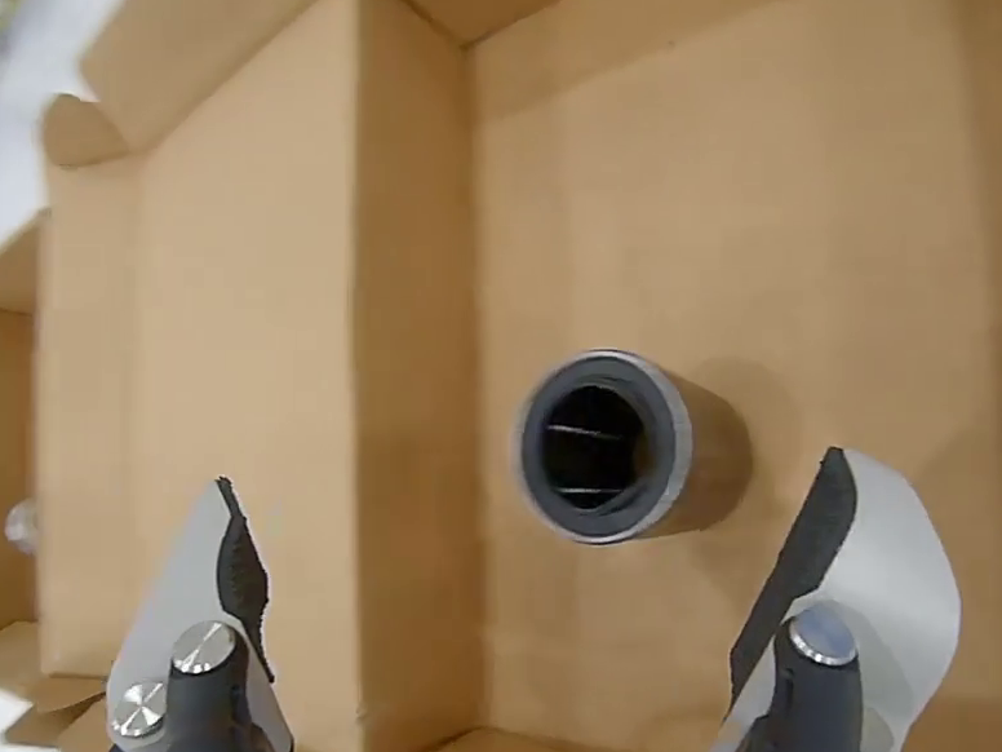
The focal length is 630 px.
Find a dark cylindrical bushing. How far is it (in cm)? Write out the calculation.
Pixel: (655, 481)
Endpoints: (615, 350), (645, 535)
Span in pixels = √((645 - 615)² + (535 - 350)²) = 187 px
True span ≈ 4.5 cm
Depth = focal length · true span / span in pixels = 630 · 4.5 / 187 = 15.2 cm
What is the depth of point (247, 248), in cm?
27.7
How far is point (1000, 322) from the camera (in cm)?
17.2
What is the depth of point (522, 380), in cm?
25.6
